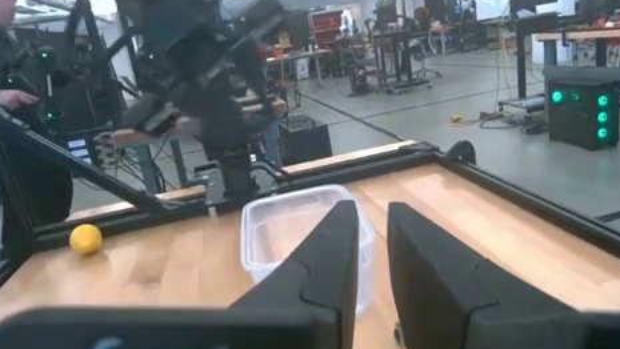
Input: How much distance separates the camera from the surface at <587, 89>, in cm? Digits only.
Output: 307.3
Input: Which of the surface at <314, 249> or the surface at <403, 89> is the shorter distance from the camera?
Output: surface at <314, 249>
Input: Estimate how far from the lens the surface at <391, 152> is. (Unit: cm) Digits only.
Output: 84.5
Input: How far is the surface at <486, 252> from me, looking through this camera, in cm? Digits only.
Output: 48.3
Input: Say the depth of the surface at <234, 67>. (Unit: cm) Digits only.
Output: 44.7
